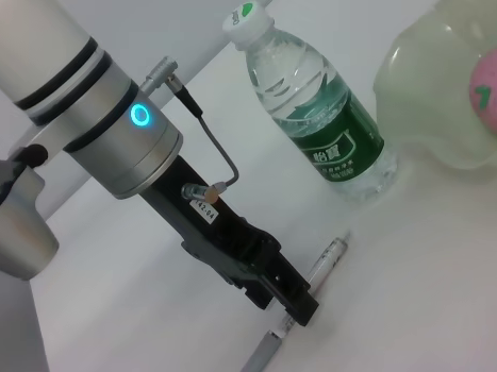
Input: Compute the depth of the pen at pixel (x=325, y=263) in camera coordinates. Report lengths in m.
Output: 0.471 meters
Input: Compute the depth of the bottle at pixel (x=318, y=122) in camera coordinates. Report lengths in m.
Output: 0.459 meters
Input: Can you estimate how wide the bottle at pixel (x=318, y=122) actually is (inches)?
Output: 2.3 inches
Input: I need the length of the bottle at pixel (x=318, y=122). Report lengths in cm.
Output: 18.0 centimeters
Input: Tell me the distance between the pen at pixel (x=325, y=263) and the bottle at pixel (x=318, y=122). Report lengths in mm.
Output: 103 millimeters
